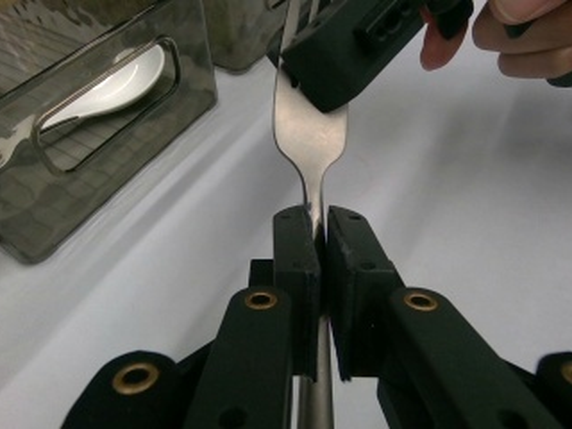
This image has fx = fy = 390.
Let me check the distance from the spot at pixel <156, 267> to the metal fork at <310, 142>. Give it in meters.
Around 0.117 meters.
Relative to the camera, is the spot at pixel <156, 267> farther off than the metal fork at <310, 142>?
yes
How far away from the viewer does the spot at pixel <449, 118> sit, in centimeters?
Estimated at 24.7 centimeters.
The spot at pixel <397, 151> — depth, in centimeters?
Somewhere near 23.0 centimeters.
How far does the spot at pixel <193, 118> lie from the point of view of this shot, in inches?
Maybe 9.4 inches.
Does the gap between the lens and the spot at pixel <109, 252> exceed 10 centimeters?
yes
